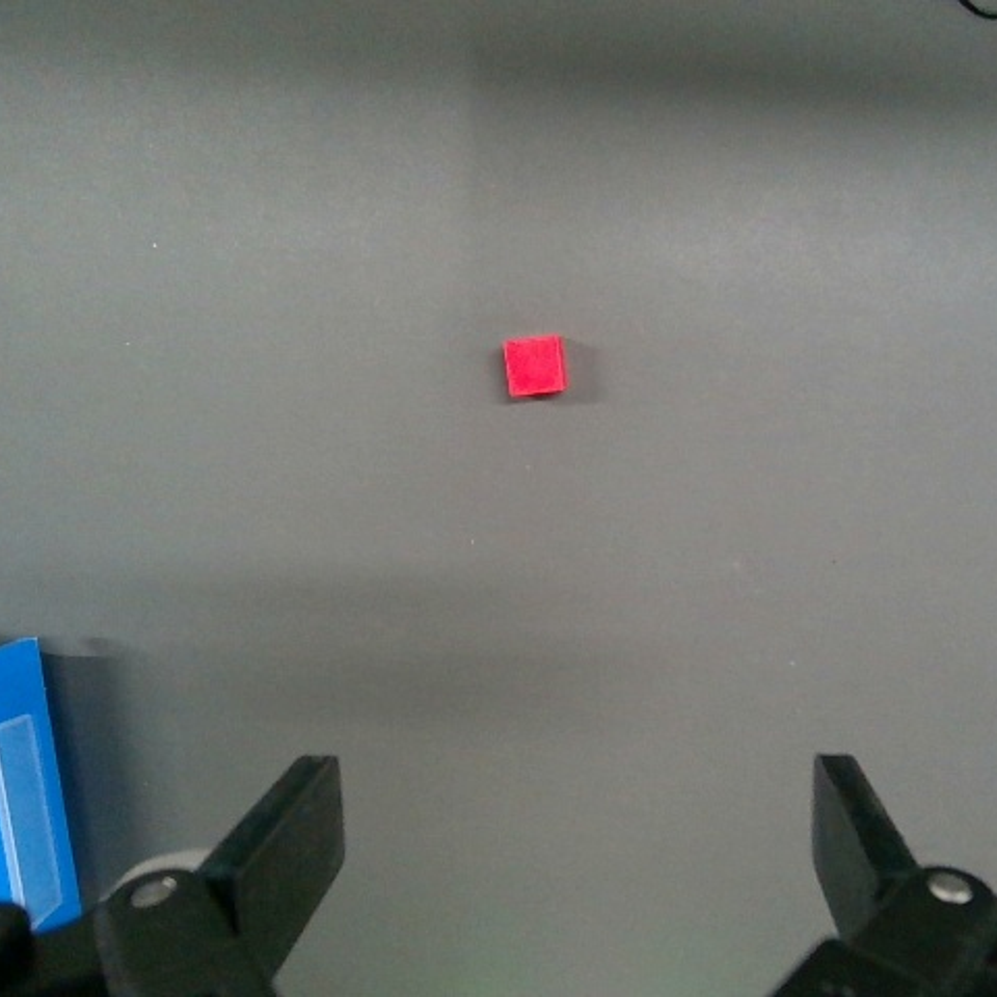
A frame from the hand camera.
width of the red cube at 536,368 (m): 0.04
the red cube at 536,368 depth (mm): 545
